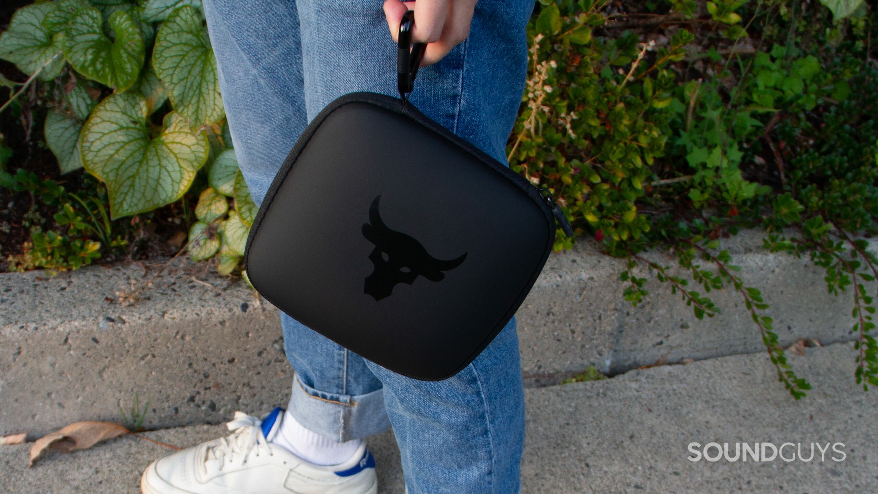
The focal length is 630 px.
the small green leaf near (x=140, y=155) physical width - 12.7 cm
